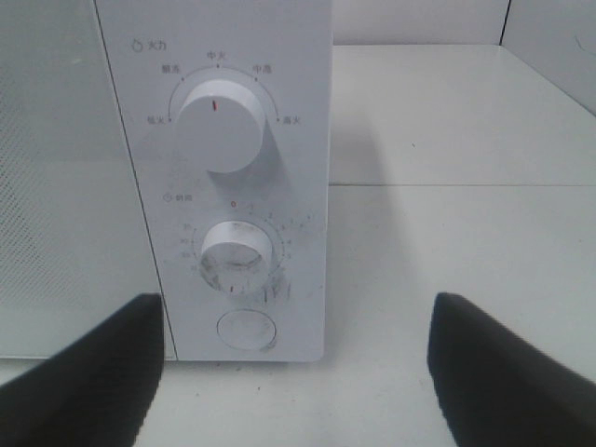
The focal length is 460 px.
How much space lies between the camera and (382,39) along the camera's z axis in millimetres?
1023

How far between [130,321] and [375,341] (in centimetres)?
26.3

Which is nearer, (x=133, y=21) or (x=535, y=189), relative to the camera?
(x=133, y=21)

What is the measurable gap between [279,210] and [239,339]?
0.10m

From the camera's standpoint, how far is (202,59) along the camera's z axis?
195 millimetres

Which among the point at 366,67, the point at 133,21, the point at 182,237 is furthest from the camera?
the point at 366,67

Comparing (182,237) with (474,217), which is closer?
(182,237)

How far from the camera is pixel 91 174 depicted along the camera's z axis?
8.95 inches

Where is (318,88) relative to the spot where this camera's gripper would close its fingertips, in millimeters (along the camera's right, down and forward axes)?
(8, -82, 80)

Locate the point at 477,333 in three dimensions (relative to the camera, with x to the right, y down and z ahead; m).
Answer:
(0.036, 0.026, 0.095)

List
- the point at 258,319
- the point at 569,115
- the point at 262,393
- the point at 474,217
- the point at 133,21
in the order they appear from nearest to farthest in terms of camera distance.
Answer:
the point at 133,21
the point at 258,319
the point at 262,393
the point at 474,217
the point at 569,115

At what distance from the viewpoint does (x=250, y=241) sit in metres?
0.23

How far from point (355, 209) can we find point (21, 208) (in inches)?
12.30

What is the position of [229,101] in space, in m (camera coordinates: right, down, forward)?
(-0.028, -0.042, 0.187)

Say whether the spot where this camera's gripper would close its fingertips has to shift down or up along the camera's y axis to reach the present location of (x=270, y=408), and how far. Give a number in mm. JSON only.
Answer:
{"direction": "down", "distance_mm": 94}

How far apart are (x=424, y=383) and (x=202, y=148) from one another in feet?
0.70

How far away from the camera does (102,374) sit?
0.08m

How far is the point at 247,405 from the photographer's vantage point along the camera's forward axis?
0.29 meters

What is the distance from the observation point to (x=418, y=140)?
0.62 meters

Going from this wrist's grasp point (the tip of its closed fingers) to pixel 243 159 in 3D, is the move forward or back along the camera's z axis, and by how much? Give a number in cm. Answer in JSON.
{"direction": "forward", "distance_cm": 8.0}

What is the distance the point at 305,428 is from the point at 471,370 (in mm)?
208

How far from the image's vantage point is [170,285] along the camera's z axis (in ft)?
0.87

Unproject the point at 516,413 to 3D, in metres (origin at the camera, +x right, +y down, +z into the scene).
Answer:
(0.038, 0.036, 0.081)

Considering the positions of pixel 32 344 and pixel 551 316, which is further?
pixel 551 316

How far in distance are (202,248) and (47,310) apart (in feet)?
0.38

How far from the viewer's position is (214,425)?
281 millimetres

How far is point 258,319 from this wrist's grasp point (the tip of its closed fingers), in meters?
0.16
